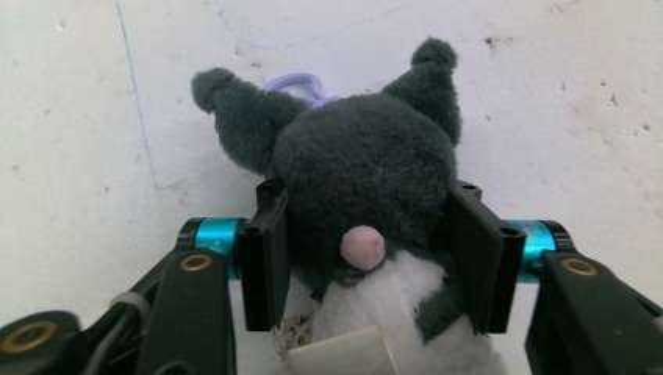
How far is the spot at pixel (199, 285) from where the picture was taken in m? 0.060
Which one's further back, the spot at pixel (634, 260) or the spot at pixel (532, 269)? spot at pixel (634, 260)
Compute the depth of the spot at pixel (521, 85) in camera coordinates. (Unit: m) 0.152
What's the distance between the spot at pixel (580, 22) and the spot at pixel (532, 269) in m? 0.153
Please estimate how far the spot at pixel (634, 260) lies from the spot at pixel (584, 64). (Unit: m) 0.089
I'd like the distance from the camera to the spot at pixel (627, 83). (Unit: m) 0.149
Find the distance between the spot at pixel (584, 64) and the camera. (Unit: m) 0.154
